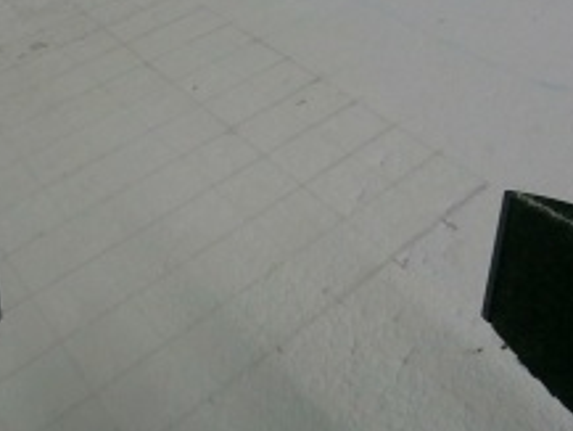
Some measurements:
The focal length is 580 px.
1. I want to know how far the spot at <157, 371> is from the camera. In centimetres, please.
15.5 centimetres
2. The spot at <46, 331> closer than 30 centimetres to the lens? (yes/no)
yes
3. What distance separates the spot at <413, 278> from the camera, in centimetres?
18.1 centimetres
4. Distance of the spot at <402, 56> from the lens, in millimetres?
256 millimetres
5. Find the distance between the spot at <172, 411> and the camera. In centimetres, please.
14.8 centimetres
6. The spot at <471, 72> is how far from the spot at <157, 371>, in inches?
7.0 inches
